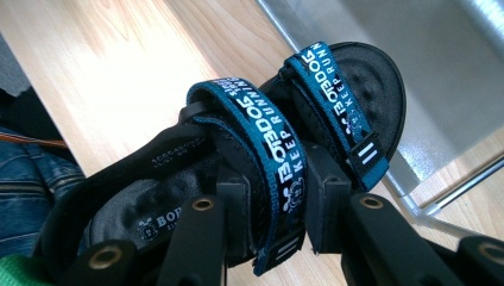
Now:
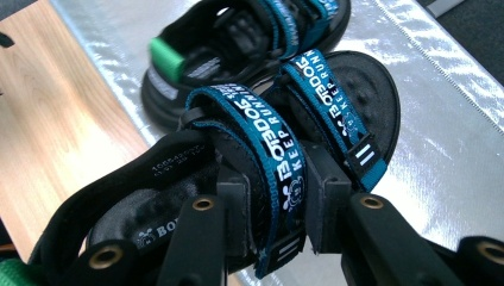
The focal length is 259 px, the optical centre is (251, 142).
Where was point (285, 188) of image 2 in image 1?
moved
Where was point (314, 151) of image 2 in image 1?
on the gripper
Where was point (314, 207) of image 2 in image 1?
on the gripper
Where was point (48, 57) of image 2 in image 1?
out of view
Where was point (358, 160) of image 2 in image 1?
moved
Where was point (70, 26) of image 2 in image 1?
out of view
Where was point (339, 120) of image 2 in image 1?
moved
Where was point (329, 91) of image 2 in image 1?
moved
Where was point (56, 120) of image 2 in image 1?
out of view
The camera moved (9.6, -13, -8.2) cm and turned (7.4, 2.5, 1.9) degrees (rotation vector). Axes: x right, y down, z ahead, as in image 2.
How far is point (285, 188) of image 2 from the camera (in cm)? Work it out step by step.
In image 1: it moved, so can't triangulate
Depth ≈ 7.6 cm
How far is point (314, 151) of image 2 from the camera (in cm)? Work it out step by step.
In image 1: it moves with the camera, so can't triangulate
Depth ≈ 8.6 cm
